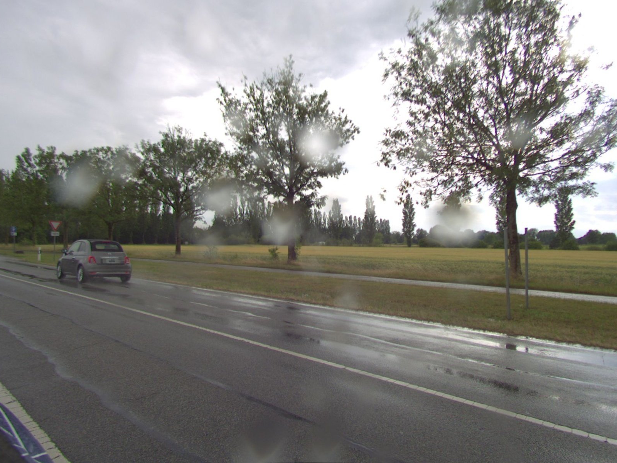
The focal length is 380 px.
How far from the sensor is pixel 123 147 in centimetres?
3106

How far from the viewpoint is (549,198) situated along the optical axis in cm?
1593

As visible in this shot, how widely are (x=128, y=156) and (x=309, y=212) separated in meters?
16.3

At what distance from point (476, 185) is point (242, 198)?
43.0 ft

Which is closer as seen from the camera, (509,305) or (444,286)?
(509,305)

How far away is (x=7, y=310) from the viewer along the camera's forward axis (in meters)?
7.84

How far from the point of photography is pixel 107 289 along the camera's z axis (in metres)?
11.8

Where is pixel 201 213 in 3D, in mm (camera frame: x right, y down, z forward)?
(-10238, -1699, 37089)

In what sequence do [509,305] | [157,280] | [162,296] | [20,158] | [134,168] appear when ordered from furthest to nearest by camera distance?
[20,158], [134,168], [157,280], [162,296], [509,305]

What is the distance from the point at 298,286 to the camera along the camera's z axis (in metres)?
13.8

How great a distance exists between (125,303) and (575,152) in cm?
1620

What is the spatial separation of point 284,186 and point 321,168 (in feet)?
8.06

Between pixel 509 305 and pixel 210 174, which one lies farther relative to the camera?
pixel 210 174

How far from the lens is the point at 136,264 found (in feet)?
41.6

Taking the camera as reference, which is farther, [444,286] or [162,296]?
[444,286]

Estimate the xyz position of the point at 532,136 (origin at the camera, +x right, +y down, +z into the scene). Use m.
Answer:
(6.95, -2.88, 11.85)

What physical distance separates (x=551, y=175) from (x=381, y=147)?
266 inches

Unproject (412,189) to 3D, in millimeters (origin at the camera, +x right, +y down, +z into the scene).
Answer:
(4706, -1831, 17278)

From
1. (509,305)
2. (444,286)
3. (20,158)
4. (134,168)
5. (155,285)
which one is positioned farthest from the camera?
(20,158)

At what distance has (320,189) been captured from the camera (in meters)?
25.5

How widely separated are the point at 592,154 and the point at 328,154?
12715 millimetres

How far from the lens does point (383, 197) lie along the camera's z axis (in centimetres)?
1759

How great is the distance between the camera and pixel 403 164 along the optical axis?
15.9 m
